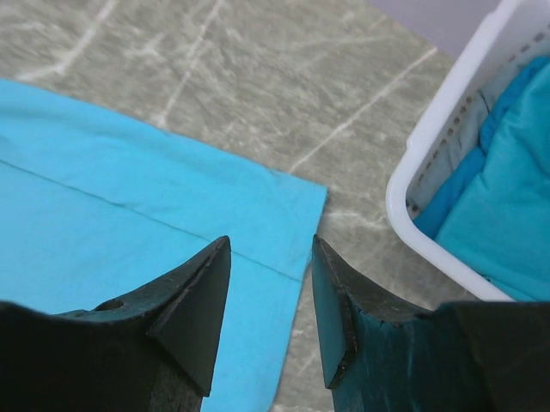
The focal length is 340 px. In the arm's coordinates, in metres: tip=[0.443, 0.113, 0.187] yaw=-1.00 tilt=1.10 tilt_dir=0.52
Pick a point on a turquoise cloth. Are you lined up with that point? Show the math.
Turquoise cloth: pixel (112, 199)
Where the gripper would land if lowered straight down: (258, 263)
Offset right in the image ≈ -0.137 m
Offset up in the image ≈ 0.056 m
Image right, in the arm's axes = (cos(yaw), sin(yaw)) = (cos(-1.00), sin(-1.00)) = (0.540, -0.841)
Image up, in the arm's axes = (-sin(yaw), cos(yaw)) = (0.841, 0.540)
Move = offset right × image right + offset up × image up = -0.137 × (0.540, -0.841) + 0.056 × (0.841, 0.540) = (-0.027, 0.145) m
Target = tip + move = (0.443, 0.113) + (-0.027, 0.145) = (0.416, 0.258) m
Distance to move = √((-0.027)² + 0.145²) = 0.147 m
Lined up (within 0.02 m)? 0.147 ≥ 0.02, so no
